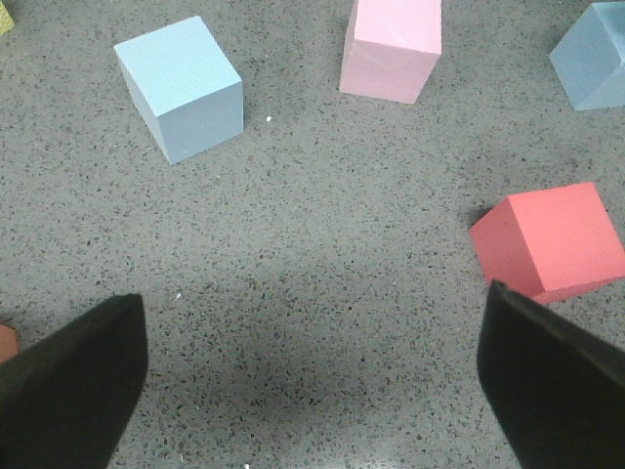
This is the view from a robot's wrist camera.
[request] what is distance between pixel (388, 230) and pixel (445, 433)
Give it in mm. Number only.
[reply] 134
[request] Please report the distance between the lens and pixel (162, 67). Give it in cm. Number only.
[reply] 30.2
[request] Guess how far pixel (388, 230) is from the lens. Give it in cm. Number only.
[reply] 34.3
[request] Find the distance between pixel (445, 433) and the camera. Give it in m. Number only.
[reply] 0.294
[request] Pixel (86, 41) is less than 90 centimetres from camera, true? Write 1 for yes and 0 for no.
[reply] 1
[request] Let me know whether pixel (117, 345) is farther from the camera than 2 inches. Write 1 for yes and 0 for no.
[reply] 1
